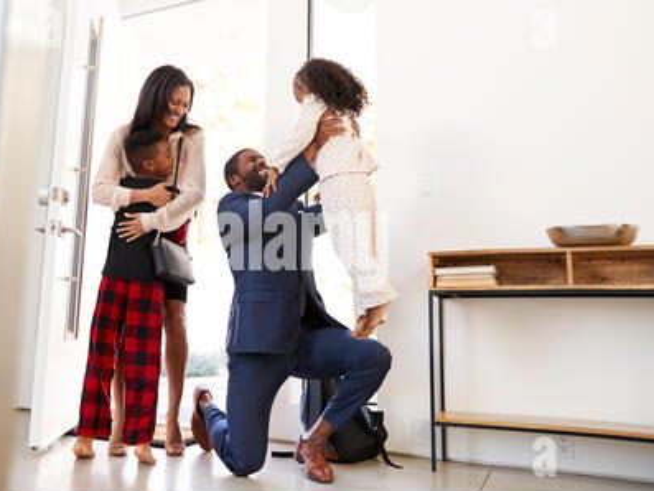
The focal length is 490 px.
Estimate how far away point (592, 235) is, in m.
1.688
